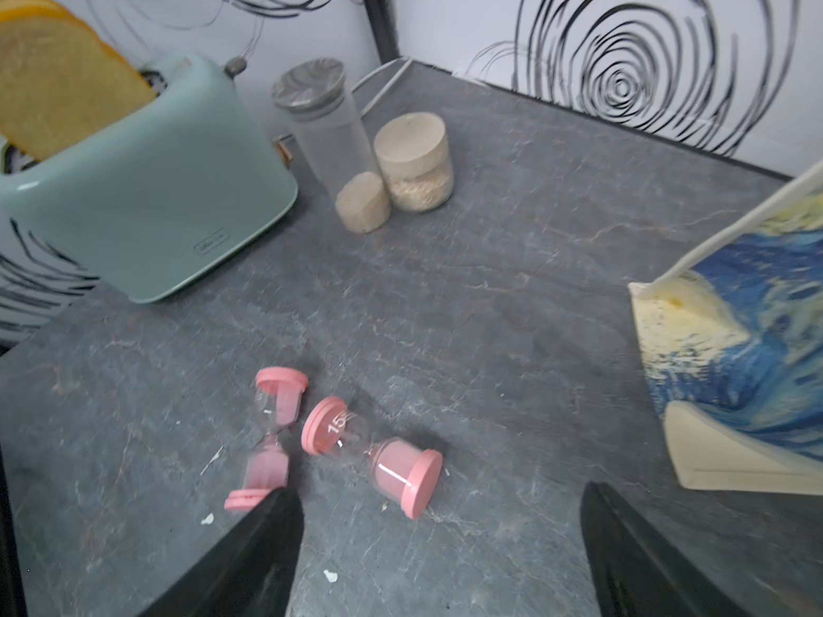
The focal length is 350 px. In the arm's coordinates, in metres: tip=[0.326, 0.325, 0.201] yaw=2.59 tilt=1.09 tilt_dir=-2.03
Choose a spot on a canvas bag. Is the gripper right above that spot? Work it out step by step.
Canvas bag: at (818, 341)
Going straight down, the gripper lands at: (488, 542)
Gap right in the image: about 0.179 m
Gap up in the image: about 0.077 m
Image right, in the arm's axes = (cos(yaw), sin(yaw)) = (cos(2.59), sin(2.59)) = (-0.852, 0.524)
Image up, in the arm's axes = (-sin(yaw), cos(yaw)) = (-0.524, -0.852)
Move = gap right * image right + gap up * image up = 0.179 * (-0.852, 0.524) + 0.077 * (-0.524, -0.852) = (-0.193, 0.028) m
Target = tip + move = (0.326, 0.325) + (-0.193, 0.028) = (0.133, 0.353) m
Distance to move = sqrt((-0.193)^2 + 0.028^2) = 0.195 m
Lined up (within 0.02 m)? 0.195 >= 0.02, so no
